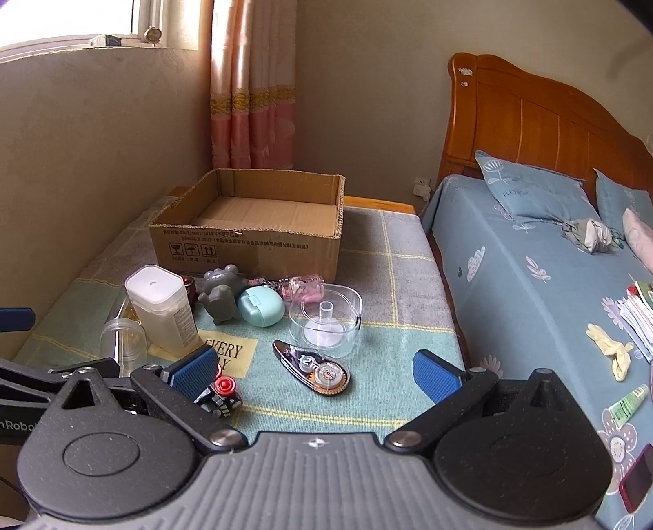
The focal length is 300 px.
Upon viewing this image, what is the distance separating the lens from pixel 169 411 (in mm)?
63

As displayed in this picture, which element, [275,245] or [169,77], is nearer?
[275,245]

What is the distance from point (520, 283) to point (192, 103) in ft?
3.258

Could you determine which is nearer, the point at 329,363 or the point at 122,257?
the point at 329,363

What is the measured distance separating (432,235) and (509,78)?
918 mm

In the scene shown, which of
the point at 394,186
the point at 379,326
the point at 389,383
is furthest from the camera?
the point at 394,186

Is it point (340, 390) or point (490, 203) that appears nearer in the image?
point (340, 390)

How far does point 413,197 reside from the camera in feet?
5.066

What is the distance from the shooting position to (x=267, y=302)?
1.129ft

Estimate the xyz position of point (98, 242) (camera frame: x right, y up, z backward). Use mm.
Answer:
(-392, 68, -447)

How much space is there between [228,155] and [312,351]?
2.358ft

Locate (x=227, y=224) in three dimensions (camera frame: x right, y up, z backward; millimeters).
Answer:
(-147, 93, -491)

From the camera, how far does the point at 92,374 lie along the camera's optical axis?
7.5 centimetres

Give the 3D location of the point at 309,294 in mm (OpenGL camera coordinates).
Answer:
(-7, -17, -364)

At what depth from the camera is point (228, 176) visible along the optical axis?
56.1cm

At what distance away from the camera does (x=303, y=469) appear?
48 mm

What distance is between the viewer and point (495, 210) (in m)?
0.962

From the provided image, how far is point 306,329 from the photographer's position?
0.344 m

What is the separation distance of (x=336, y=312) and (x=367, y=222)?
25.1cm

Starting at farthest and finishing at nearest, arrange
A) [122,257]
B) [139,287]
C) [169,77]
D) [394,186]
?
[394,186] > [169,77] > [122,257] > [139,287]

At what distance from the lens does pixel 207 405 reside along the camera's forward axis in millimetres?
235

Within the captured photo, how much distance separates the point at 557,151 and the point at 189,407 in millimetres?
1768

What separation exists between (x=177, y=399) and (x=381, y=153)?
1.550m
